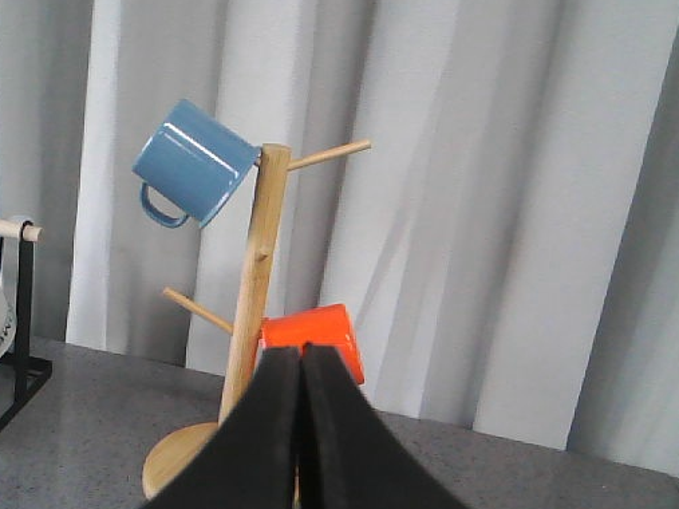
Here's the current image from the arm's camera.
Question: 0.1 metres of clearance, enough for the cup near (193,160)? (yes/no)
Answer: Yes.

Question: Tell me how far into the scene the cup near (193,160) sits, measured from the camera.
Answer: About 445 millimetres.

